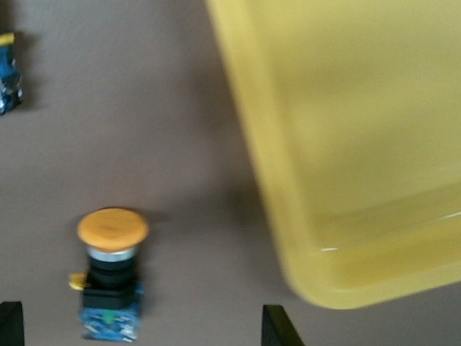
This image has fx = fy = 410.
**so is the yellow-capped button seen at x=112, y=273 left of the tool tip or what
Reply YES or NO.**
YES

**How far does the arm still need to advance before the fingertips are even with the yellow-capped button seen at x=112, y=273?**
65 millimeters

